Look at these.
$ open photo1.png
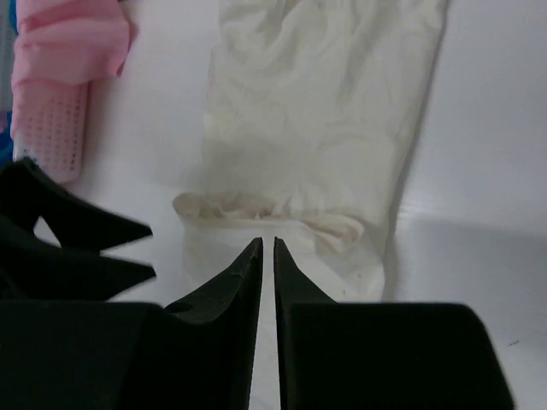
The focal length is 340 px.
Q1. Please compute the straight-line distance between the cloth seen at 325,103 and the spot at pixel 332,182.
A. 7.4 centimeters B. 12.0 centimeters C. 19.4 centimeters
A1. A

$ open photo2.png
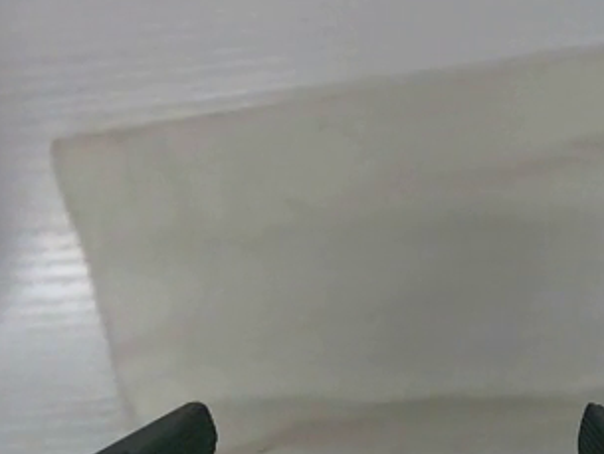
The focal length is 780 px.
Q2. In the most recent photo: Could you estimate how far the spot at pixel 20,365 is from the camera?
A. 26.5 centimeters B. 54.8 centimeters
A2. A

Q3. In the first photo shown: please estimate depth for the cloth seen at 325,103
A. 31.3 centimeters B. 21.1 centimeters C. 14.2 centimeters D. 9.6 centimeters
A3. A

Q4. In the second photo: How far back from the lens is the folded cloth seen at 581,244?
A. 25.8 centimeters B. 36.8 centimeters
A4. A

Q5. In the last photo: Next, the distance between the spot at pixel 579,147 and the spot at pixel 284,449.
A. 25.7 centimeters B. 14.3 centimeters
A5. B

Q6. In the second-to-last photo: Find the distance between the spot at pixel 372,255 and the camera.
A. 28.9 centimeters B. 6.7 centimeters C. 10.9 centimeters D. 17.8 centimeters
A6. A

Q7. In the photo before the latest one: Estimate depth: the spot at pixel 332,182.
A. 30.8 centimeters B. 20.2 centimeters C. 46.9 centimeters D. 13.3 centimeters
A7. A

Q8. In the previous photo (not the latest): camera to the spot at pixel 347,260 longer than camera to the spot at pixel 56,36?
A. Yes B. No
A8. B

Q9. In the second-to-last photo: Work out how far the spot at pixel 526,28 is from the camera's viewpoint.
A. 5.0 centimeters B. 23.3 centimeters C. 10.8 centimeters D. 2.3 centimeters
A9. B

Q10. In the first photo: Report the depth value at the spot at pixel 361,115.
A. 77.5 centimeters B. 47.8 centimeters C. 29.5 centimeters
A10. C

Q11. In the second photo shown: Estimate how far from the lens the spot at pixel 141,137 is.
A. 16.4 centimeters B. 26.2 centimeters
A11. B

